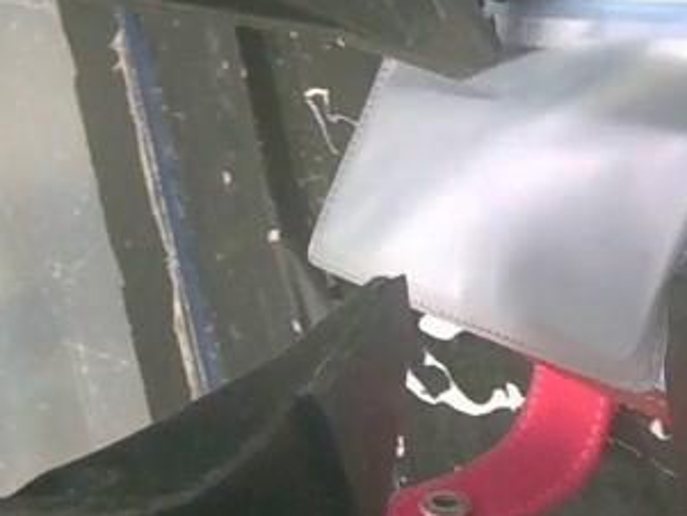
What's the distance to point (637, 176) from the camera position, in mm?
144 mm
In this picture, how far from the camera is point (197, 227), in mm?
342 mm
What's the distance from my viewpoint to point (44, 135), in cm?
44.0 cm
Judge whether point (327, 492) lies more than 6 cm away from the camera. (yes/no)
Yes
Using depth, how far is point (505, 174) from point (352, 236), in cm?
3.9 cm
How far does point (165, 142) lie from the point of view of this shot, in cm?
34.7 cm
